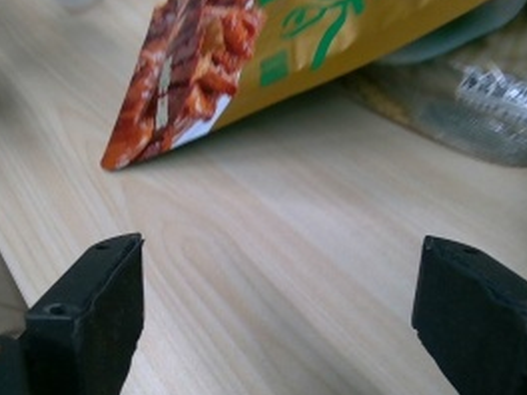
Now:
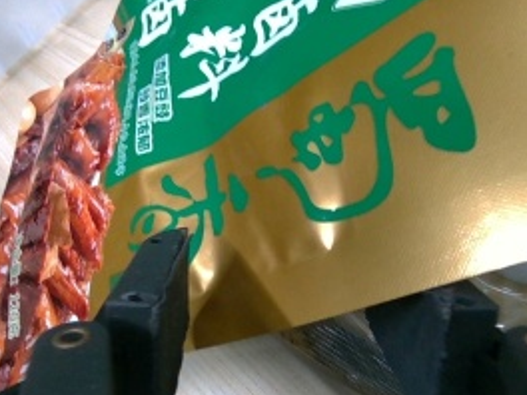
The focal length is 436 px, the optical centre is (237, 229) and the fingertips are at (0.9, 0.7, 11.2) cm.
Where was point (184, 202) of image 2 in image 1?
out of view
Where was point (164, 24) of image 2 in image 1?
out of view
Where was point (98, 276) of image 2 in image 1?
[249, 64]
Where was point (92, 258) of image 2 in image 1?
[244, 54]
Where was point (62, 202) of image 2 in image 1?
[216, 25]
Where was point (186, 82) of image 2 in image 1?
out of view
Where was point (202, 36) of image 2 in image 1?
out of view
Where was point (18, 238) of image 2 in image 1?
[166, 63]
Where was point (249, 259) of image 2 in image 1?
[387, 17]
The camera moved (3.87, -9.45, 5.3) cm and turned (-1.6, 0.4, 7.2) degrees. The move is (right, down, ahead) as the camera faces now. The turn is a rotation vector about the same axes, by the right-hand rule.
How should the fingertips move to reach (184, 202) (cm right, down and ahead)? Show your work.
In image 1: out of view, so can't triangulate
Estimated depth ≈ 10.5 cm
Right of the camera = (x − centre x) × depth ÷ focal length = (184 − 237) × 10.5 ÷ 436 = -1.3 cm
Down from the camera = (y − centre y) × depth ÷ focal length = (202 − 229) × 10.5 ÷ 436 = -0.7 cm
Offset = (right, down, depth) − fingertips = (-1.3, -0.7, 10.5) − (0.9, 0.7, 11.2) = (-2.2, -1.4, -0.7) cm
Between the fingers? maybe
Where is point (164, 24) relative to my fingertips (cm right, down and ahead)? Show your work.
In image 1: out of view, so can't triangulate
Estimated depth ≈ 14.5 cm
Right of the camera = (x − centre x) × depth ÷ focal length = (164 − 237) × 14.5 ÷ 436 = -2.4 cm
Down from the camera = (y − centre y) × depth ÷ focal length = (24 − 229) × 14.5 ÷ 436 = -6.8 cm
Offset = (right, down, depth) − fingertips = (-2.4, -6.8, 14.5) − (0.9, 0.7, 11.2) = (-3.3, -7.5, 3.3) cm
Between the fingers? no
